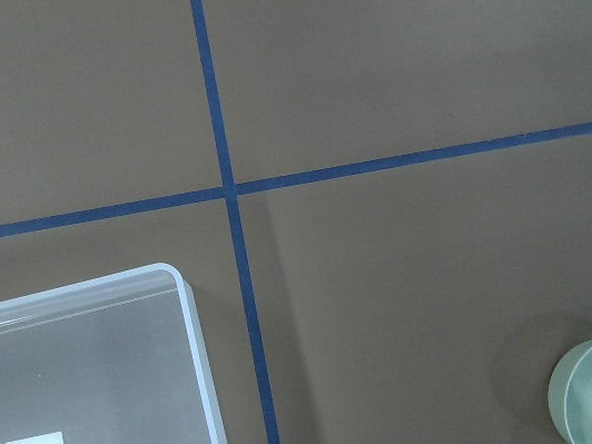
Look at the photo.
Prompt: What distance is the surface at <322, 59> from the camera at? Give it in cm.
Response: 46.2 centimetres.

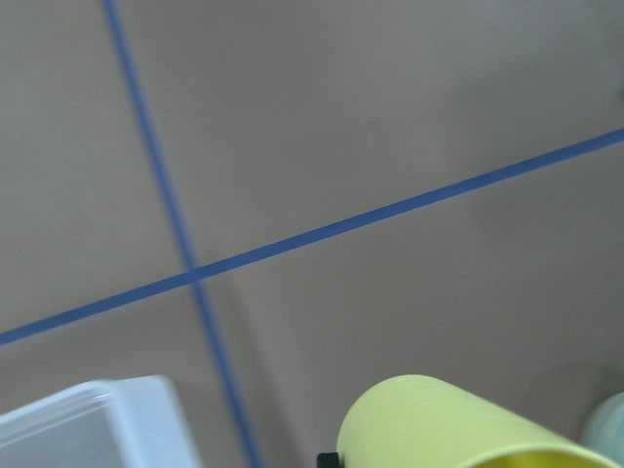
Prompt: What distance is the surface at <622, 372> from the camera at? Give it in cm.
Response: 33.9 centimetres.

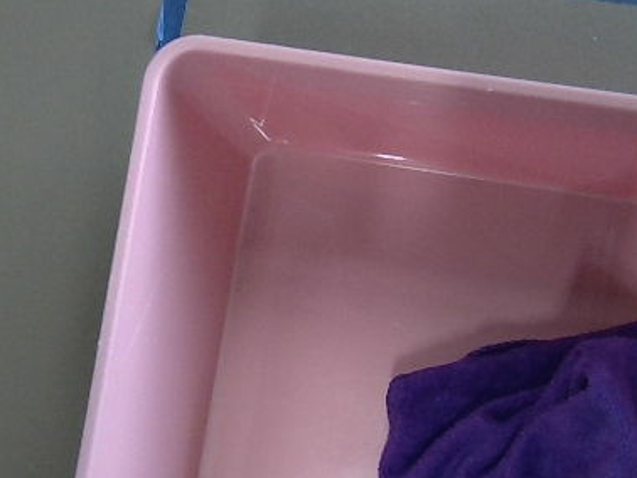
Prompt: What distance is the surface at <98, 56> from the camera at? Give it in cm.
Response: 33.1 centimetres.

